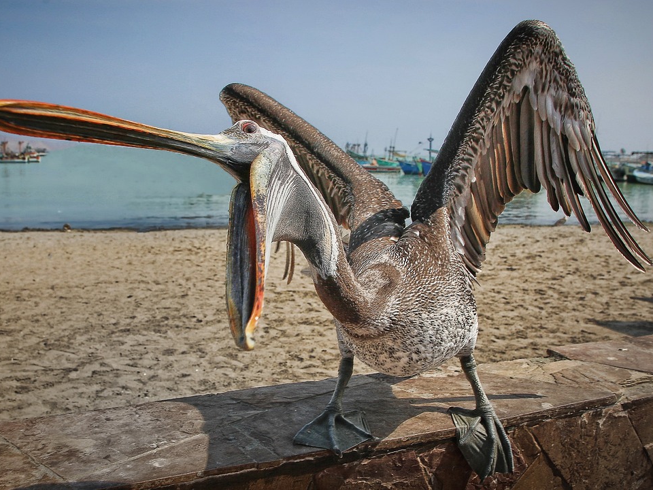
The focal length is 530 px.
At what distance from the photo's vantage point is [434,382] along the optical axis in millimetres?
3425

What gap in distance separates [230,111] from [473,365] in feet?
7.26

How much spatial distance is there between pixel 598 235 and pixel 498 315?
7.50m

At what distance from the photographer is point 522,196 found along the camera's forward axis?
3138 centimetres

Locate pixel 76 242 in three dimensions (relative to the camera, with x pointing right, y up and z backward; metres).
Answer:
(-5.38, 0.05, -11.17)

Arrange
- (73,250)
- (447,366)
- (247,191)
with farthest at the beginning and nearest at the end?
(73,250)
(447,366)
(247,191)

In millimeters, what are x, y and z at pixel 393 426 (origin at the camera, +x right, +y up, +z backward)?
(335, -913, -2682)

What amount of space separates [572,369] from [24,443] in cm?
329

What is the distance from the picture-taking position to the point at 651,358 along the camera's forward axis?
3.80 meters

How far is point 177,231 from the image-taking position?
13604 mm

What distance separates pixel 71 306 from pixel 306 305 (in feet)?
9.76

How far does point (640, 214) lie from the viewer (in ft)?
70.6

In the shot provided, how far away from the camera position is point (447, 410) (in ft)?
9.52

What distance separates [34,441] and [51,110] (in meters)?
1.82

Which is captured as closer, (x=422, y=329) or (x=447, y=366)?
(x=422, y=329)

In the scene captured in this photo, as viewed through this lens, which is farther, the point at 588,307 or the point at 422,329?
the point at 588,307

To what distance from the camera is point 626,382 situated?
3369 mm

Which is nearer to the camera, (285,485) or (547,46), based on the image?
(285,485)

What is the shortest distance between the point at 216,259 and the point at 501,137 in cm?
706

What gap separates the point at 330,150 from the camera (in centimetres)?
337

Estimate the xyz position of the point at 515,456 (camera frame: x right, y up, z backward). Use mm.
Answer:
(1000, -1125, -2859)

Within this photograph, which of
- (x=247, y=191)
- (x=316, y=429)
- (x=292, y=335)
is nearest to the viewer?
(x=247, y=191)

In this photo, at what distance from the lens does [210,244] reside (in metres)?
11.0
